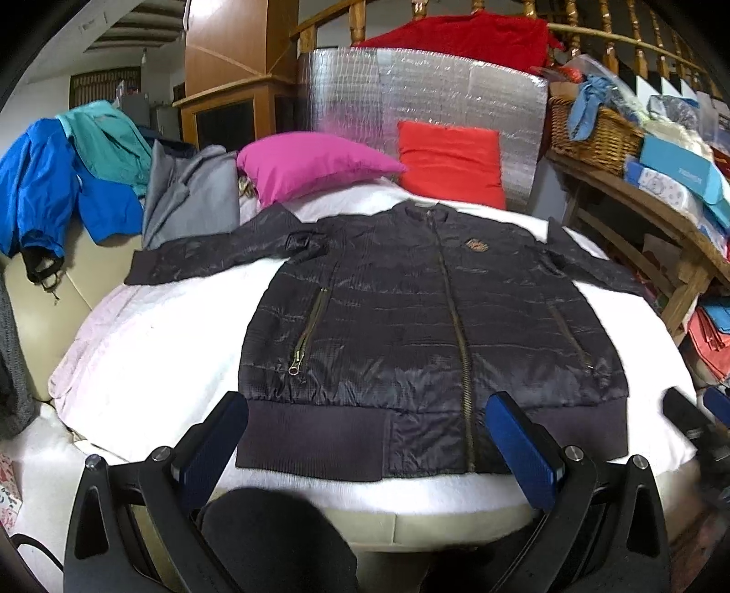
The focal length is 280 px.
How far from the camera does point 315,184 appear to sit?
60.6 cm

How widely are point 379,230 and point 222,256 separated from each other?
12.65 inches

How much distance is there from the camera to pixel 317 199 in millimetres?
678

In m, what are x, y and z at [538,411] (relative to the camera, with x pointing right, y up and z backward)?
(0.174, -0.098, -0.230)

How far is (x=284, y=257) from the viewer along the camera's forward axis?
489mm

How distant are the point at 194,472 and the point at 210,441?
0.014 meters

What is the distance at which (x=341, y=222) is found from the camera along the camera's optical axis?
1.924 feet

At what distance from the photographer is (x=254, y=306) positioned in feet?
1.271

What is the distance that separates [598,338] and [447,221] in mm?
439

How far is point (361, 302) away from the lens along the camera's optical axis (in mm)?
361

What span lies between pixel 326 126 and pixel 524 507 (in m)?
1.318

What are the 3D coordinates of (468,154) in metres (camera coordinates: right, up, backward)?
(0.385, 0.585, -0.864)

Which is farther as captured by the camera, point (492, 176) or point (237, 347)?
point (492, 176)

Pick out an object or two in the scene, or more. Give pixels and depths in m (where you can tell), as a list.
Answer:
- red cushion [451,164]: 0.868 m
- pink pillow [310,164]: 0.564 m
- cluttered wooden table [647,201]
- black quilted zip jacket [410,329]: 0.311 m
- silver foil panel [419,91]: 0.830 m

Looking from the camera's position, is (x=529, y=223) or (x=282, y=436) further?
(x=529, y=223)

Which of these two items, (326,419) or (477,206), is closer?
(326,419)

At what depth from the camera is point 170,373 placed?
29.3 centimetres

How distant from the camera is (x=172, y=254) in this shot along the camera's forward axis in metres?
0.494
